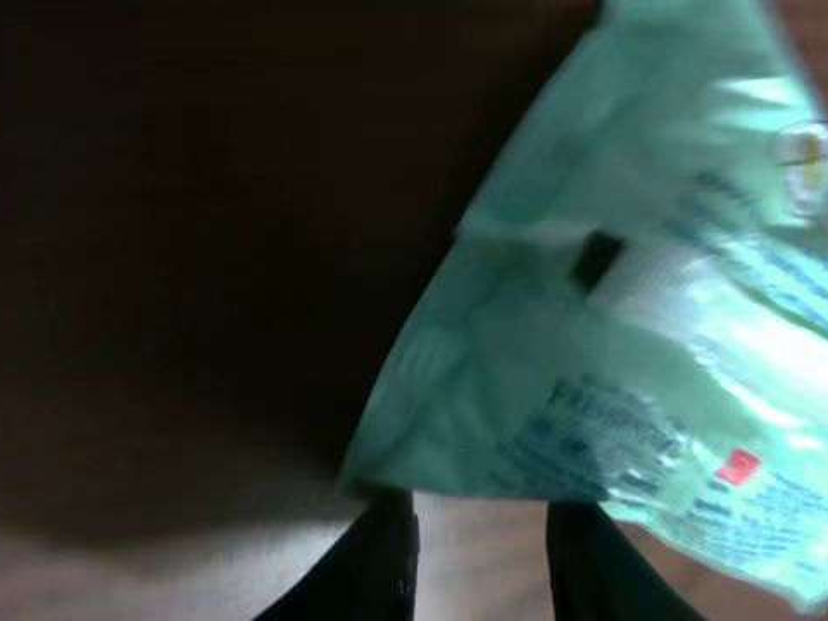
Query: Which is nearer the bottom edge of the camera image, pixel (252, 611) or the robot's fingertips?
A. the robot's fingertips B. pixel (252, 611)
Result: B.
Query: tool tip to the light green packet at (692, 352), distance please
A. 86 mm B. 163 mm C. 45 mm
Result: C.
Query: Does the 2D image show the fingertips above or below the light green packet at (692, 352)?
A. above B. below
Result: B.
